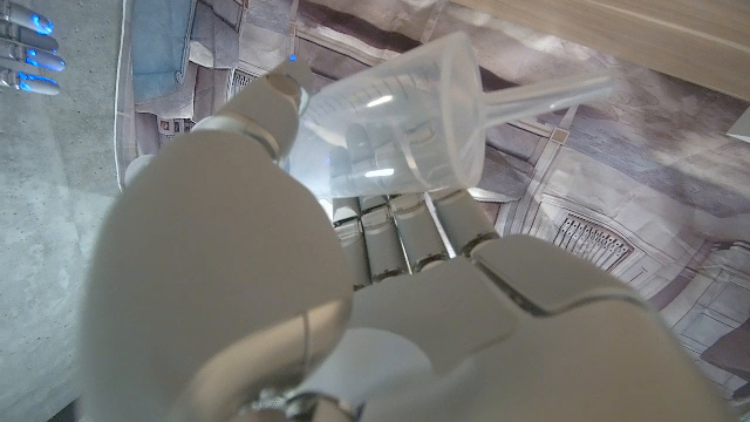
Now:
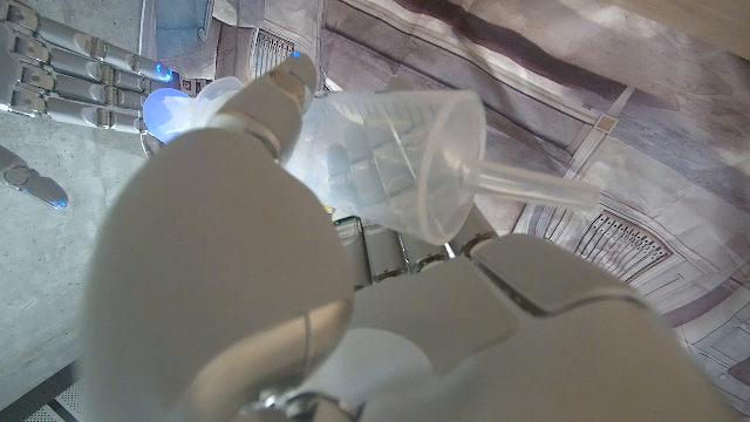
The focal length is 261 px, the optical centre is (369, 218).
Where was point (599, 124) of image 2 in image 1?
[553, 137]
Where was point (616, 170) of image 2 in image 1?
[575, 177]
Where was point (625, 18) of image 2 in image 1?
[562, 45]
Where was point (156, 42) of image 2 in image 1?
[133, 87]
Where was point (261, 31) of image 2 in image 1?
[237, 71]
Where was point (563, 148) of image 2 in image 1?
[524, 160]
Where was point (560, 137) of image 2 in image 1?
[521, 150]
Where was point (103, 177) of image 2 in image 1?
[78, 222]
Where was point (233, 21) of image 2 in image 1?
[210, 63]
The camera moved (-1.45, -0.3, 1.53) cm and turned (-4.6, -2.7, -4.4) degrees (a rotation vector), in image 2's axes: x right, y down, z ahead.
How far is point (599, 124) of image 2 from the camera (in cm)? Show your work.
Same point in image 1: (553, 137)
Lens distortion: small, but non-square pixels can throw off triangulation
Estimated depth ≈ 47.0 cm
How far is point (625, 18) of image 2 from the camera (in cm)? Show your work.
Same point in image 1: (562, 45)
Lens distortion: small, but non-square pixels can throw off triangulation
Estimated depth ≈ 40.5 cm
